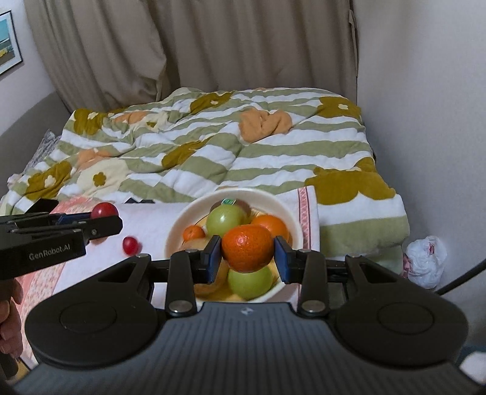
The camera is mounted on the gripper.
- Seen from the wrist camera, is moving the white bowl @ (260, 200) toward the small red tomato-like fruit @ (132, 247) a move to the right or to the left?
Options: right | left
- left
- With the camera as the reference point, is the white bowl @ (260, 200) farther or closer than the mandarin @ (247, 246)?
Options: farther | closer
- farther
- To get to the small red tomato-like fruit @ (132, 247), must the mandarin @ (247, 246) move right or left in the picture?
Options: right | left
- left
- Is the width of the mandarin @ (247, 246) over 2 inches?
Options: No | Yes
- No
